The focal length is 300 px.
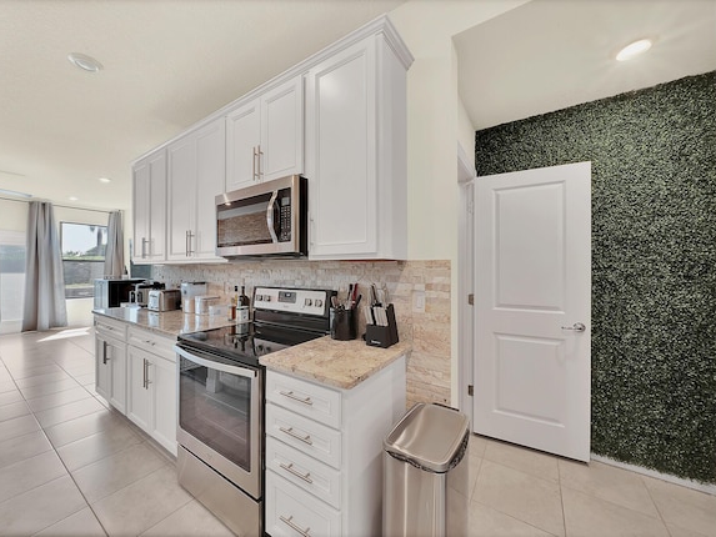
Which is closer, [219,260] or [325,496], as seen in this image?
[325,496]

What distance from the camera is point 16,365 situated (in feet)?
12.3

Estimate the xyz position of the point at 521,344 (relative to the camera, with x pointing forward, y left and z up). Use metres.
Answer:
(2.29, -1.22, -0.57)

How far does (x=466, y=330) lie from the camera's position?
8.25ft

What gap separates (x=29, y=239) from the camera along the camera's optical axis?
5611mm

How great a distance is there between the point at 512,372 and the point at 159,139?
4.10 metres

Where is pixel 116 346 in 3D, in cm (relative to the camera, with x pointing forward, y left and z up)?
(238, 204, -66)

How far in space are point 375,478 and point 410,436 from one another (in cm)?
25

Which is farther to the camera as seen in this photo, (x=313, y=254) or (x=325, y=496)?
(x=313, y=254)

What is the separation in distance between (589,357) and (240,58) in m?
3.13

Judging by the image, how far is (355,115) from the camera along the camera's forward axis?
1519 millimetres

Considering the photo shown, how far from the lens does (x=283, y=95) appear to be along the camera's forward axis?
5.92 ft

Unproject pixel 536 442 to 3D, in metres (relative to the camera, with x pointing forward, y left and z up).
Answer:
(2.26, -1.31, -1.29)

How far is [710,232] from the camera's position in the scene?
1840 millimetres

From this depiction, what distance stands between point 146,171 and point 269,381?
278 centimetres

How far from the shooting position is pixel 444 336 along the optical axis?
159 cm

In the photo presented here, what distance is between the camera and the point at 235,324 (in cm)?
213

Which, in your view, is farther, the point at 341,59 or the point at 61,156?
the point at 61,156

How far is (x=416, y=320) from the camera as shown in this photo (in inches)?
65.8

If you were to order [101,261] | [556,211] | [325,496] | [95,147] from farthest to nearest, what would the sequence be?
[101,261], [95,147], [556,211], [325,496]

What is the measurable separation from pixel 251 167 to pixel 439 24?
139 cm

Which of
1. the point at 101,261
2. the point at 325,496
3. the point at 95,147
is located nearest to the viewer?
the point at 325,496

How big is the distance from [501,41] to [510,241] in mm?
1292
